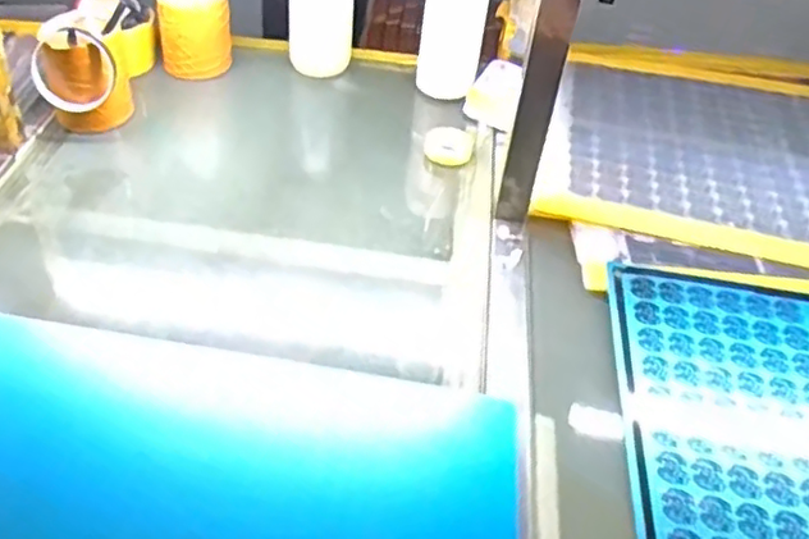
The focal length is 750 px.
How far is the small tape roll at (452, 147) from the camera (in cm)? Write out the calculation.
Edges: (422, 145), (476, 145)
Physical span ~ 5.5 cm
Apparent span = 476 - 422 = 54 px
Depth = focal length * physical span / apparent span = 750 * 5.5 / 54 = 76.4 cm
